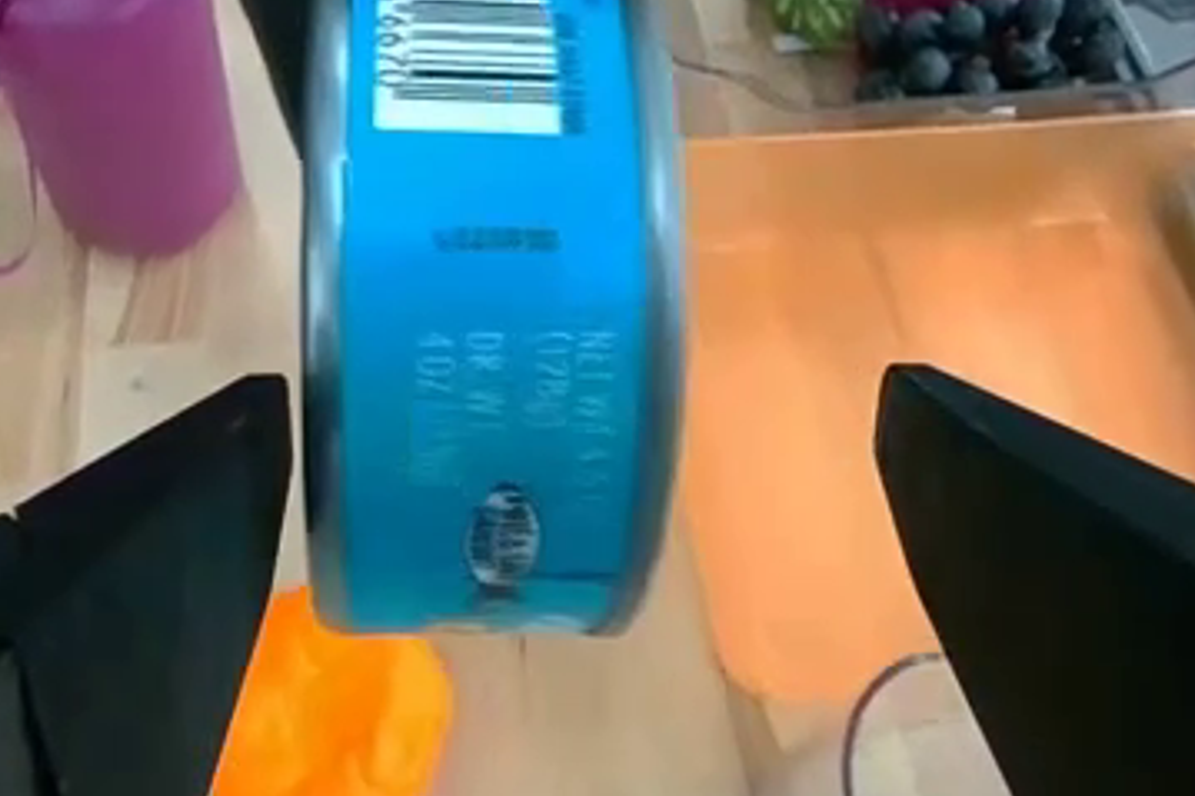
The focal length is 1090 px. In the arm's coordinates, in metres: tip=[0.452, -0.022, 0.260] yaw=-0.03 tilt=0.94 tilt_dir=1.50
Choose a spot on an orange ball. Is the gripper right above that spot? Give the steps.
Orange ball: at (347, 697)
Spot straight below the gripper: (608, 428)
Error right in the picture ≈ -0.039 m
Error up in the picture ≈ 0.013 m (measured parallel to the ground, though from here the point appears below the landing spot)
Picture right, in the arm's axes = (cos(yaw), sin(yaw)) = (cos(-0.03), sin(-0.03)) = (1.000, -0.030)
Picture up, in the arm's axes = (-sin(yaw), cos(yaw)) = (0.030, 1.000)
Move = error right × picture right + error up × picture up = -0.039 × (1.000, -0.030) + 0.013 × (0.030, 1.000) = (-0.039, 0.014) m
Target = tip + move = (0.452, -0.022) + (-0.039, 0.014) = (0.413, -0.008) m
Distance to move = √((-0.039)² + 0.014²) = 0.041 m
Lined up (within 0.02 m)? 0.041 ≥ 0.02, so no
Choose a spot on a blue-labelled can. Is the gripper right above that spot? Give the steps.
Blue-labelled can: at (494, 188)
Spot straight below the gripper: (608, 428)
Error right in the picture ≈ -0.013 m
Error up in the picture ≈ 0.012 m
Picture right, in the arm's axes = (cos(yaw), sin(yaw)) = (cos(-0.03), sin(-0.03)) = (1.000, -0.030)
Picture up, in the arm's axes = (-sin(yaw), cos(yaw)) = (0.030, 1.000)
Move = error right × picture right + error up × picture up = -0.013 × (1.000, -0.030) + 0.012 × (0.030, 1.000) = (-0.013, 0.012) m
Target = tip + move = (0.452, -0.022) + (-0.013, 0.012) = (0.439, -0.010) m
Distance to move = √((-0.013)² + 0.012²) = 0.018 m
Lined up (within 0.02 m)? 0.018 < 0.02, so yes
